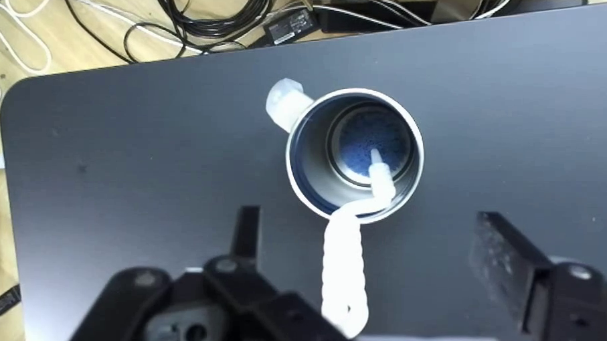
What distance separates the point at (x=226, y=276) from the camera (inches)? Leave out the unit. 4.6
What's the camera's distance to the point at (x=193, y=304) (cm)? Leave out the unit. 11.1
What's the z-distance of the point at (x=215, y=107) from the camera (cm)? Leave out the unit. 56.1
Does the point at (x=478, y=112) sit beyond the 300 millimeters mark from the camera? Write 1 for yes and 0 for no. 1
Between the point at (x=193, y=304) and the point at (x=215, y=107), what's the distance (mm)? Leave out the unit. 467
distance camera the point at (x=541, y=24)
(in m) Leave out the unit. 0.493
